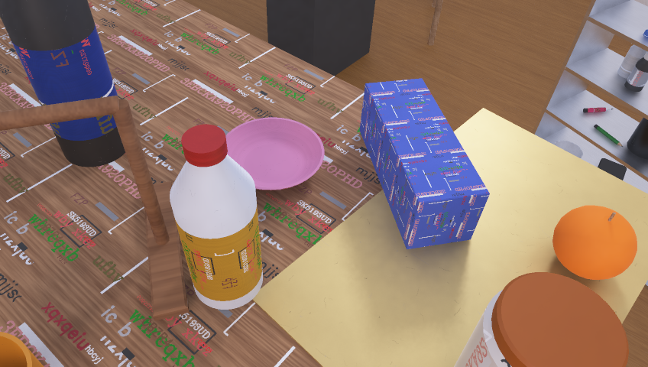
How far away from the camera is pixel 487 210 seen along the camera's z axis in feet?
1.78

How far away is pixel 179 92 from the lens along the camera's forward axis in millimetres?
669

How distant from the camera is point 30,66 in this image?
47.3cm

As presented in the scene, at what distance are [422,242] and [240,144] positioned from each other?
241 mm

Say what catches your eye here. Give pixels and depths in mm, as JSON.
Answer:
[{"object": "bottle", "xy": [217, 221], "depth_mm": 359}, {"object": "bowl", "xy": [276, 151], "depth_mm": 590}, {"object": "box", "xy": [420, 164], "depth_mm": 484}]

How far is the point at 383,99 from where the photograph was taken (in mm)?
553

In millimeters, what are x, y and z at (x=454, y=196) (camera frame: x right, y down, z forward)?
(120, 12, 457)

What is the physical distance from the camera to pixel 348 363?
418mm

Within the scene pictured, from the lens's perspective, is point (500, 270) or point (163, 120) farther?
point (163, 120)

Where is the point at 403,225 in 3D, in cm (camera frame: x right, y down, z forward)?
(8.0, 4.3, 50.3)

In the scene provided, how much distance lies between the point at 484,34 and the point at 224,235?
2.33 meters

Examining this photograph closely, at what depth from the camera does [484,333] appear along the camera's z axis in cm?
30.6

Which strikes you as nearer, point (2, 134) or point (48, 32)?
point (48, 32)

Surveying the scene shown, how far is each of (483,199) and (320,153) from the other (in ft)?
0.62

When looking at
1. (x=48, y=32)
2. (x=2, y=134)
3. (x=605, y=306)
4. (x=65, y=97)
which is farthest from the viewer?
(x=2, y=134)

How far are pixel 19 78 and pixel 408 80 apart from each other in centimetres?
52.1

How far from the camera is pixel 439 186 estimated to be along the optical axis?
1.525ft

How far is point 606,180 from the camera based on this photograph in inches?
22.91
